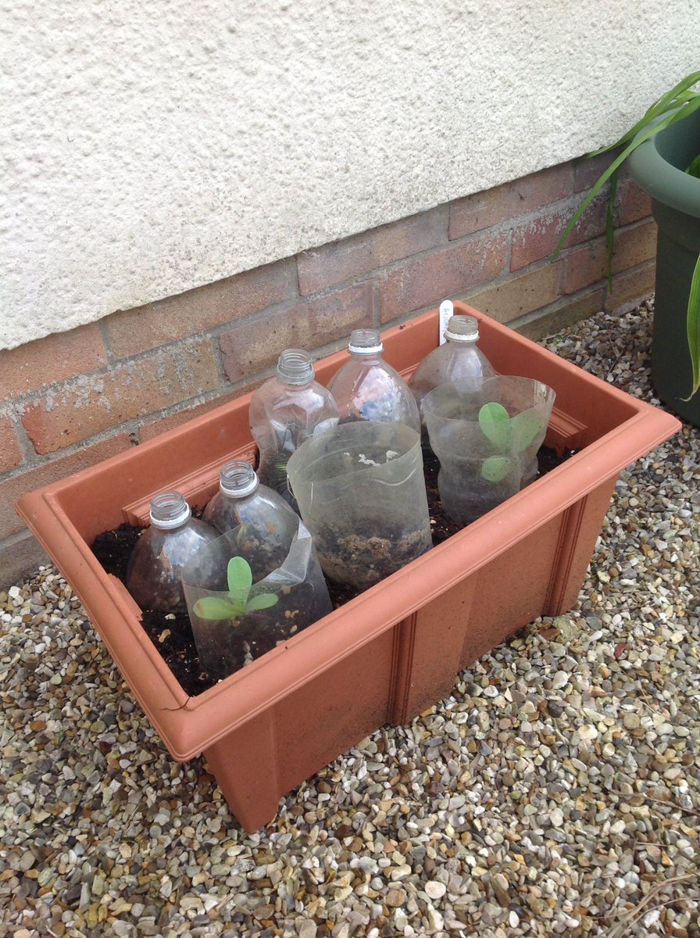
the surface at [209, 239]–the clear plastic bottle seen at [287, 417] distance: 224 mm
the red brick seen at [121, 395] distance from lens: 1221 mm
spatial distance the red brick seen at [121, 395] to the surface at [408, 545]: 400 mm
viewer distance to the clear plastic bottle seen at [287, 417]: 1091 mm
